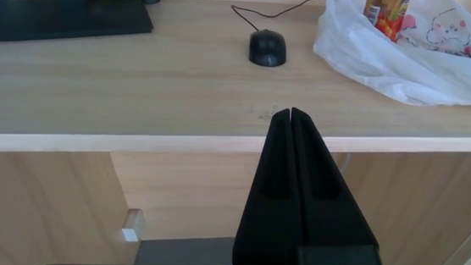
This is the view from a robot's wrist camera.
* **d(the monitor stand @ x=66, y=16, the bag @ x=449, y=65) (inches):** 21.3
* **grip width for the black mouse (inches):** 1.9
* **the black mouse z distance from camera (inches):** 14.8
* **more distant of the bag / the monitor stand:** monitor stand
